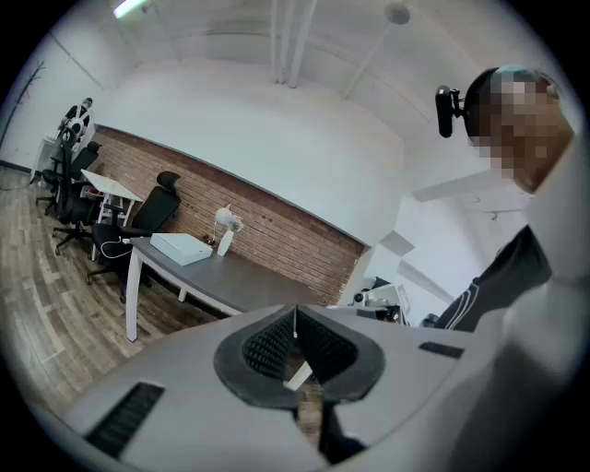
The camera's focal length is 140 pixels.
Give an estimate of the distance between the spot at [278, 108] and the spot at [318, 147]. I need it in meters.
0.676

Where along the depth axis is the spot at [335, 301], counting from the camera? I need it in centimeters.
148.3

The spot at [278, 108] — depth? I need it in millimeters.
1239

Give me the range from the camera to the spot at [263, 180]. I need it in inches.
48.2

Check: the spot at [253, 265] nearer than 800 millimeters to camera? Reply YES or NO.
NO

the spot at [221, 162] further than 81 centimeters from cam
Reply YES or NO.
YES

